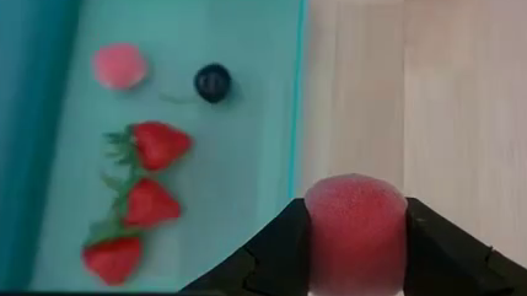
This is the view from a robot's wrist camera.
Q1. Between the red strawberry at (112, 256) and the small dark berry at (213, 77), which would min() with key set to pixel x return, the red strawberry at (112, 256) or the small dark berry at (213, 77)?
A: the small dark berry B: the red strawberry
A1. B

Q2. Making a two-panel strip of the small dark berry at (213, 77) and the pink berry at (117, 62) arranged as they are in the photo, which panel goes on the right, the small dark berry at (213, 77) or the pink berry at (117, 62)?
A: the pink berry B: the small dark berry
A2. B

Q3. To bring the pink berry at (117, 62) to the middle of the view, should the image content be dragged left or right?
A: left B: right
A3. B

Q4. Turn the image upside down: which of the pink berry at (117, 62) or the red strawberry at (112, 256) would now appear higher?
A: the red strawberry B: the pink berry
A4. A

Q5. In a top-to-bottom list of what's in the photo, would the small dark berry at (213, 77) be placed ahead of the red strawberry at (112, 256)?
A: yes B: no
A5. A

